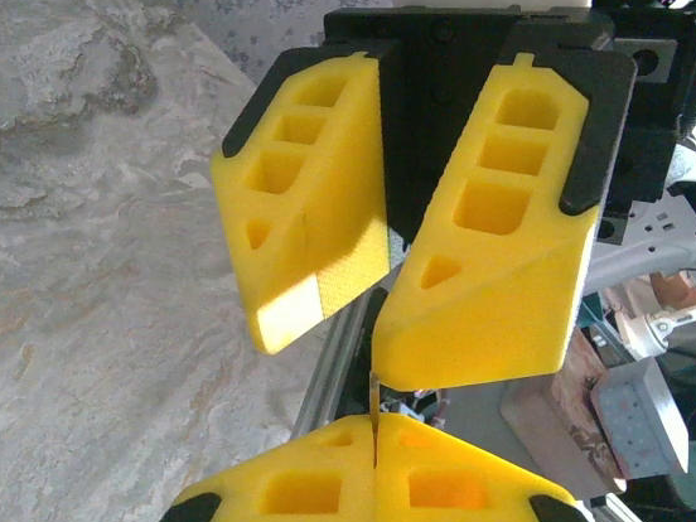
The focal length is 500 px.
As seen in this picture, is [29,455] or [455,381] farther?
[29,455]

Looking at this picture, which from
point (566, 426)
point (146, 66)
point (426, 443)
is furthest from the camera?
point (566, 426)

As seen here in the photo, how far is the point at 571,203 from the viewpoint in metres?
0.07

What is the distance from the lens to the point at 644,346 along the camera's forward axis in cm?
126.7

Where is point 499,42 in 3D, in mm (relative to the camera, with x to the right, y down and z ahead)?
(35, -51, 113)

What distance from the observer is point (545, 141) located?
0.273ft

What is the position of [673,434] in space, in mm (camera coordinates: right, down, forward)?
(455, 242, 669)

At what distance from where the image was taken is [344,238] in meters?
0.11

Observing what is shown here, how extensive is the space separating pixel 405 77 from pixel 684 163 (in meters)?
0.16

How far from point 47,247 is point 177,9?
405mm

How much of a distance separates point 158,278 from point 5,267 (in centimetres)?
10.6

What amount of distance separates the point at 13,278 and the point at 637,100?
0.37m

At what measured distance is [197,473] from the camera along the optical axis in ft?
1.16

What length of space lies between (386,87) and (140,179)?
0.39 meters

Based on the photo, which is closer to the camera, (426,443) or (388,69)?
(426,443)

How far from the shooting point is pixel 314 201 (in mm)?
92

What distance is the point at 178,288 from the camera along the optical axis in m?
0.42

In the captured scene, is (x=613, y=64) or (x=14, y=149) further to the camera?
(x=14, y=149)

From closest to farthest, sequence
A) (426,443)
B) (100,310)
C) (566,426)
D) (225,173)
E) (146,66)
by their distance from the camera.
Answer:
(426,443) < (225,173) < (100,310) < (146,66) < (566,426)

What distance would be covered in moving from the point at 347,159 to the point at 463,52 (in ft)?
0.14

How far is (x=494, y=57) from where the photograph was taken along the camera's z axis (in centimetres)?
11.5

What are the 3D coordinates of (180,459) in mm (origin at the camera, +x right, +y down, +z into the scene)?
(-117, 140, 351)

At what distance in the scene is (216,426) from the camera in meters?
0.38
